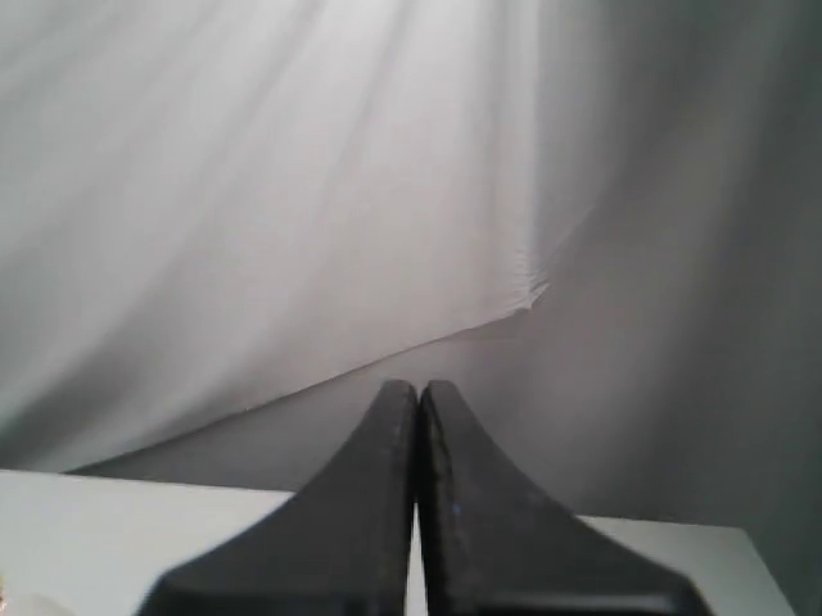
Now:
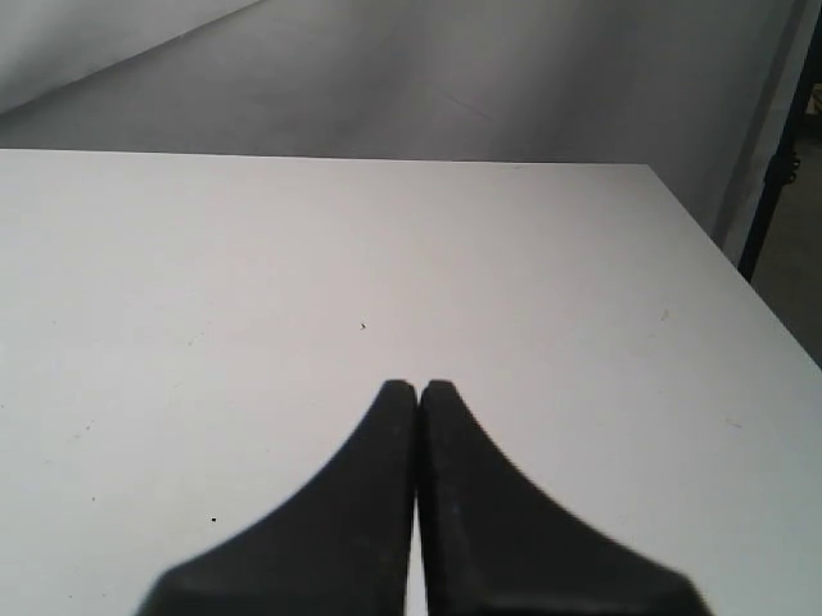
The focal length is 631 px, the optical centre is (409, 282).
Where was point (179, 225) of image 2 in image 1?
hidden
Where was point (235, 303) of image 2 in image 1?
out of view
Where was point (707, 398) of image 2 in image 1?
out of view
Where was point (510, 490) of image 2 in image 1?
on the gripper
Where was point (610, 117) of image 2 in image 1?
[707, 455]
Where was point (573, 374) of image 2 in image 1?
out of view
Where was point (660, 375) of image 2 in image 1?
out of view
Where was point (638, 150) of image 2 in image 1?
[739, 486]
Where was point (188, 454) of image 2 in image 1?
out of view
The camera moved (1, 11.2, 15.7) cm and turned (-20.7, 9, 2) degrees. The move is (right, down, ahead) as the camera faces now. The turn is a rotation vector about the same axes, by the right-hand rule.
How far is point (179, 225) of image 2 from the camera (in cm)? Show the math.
Match in image 1: hidden, so can't triangulate
Depth ≈ 54.0 cm
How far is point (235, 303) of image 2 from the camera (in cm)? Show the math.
Match in image 1: out of view, so can't triangulate
Depth ≈ 45.0 cm
